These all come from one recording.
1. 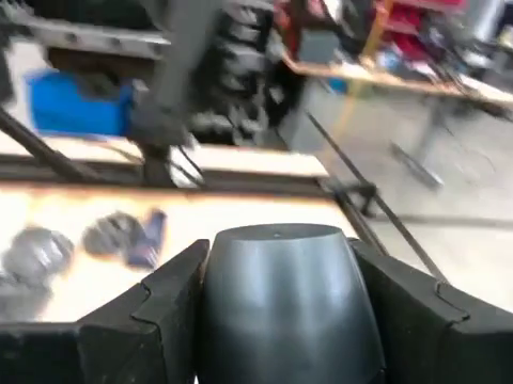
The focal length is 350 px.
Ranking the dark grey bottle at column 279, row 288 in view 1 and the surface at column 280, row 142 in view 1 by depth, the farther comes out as the surface at column 280, row 142 in view 1.
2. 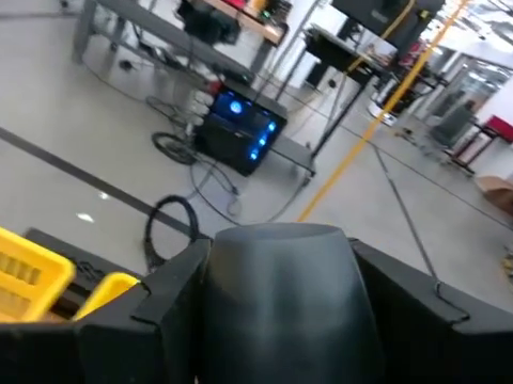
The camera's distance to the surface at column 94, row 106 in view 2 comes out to 6.6 feet.
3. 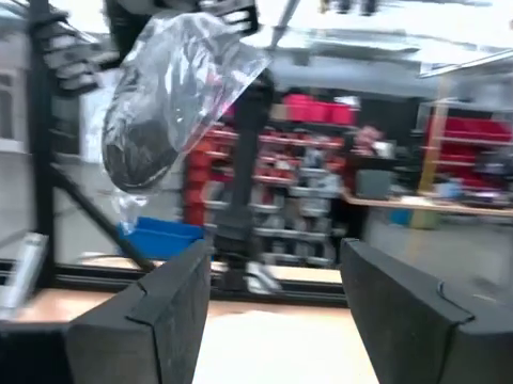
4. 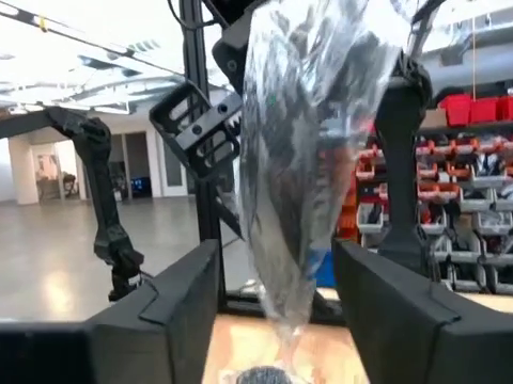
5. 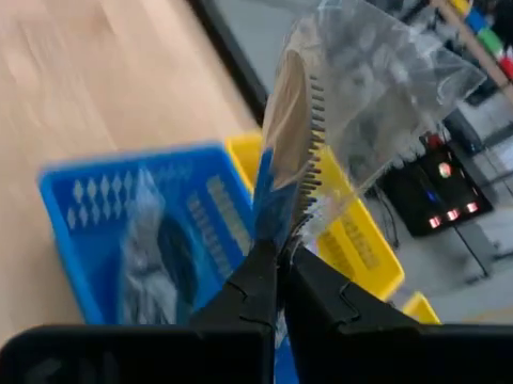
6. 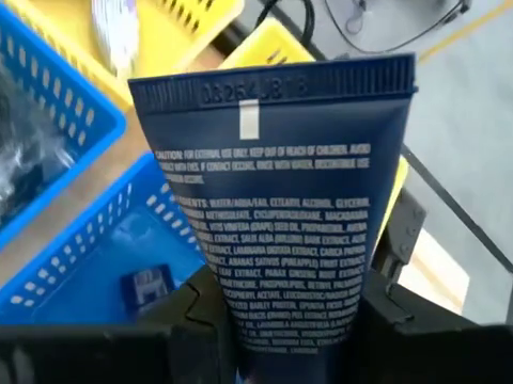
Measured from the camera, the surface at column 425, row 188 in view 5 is 7.0 feet away.
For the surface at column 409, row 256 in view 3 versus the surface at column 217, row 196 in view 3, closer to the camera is the surface at column 217, row 196 in view 3.
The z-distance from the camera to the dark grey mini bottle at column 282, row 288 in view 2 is 0.2 feet.
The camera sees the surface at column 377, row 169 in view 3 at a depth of 7.2 feet.
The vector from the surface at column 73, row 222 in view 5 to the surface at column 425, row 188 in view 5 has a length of 7.4 feet.
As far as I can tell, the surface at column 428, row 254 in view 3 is 11.6 feet from the camera.
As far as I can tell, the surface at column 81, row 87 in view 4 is 16.1 feet from the camera.
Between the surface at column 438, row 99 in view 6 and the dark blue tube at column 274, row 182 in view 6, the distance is 7.3 feet.
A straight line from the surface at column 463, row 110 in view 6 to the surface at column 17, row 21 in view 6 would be 7.8 feet long.
